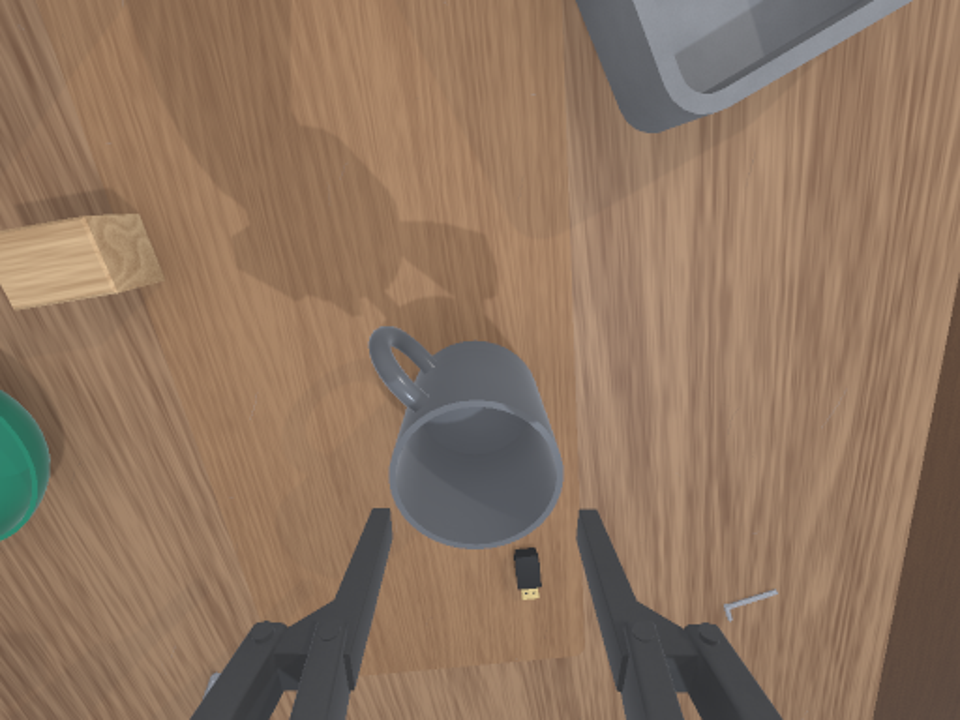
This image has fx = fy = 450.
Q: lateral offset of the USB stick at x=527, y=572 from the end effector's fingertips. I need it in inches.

right: 1.2 inches

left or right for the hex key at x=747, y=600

right

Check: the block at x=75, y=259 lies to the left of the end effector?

yes

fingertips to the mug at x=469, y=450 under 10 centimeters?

no

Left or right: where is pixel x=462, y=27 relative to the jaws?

left

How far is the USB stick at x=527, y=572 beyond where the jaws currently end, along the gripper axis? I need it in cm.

12.0 centimeters

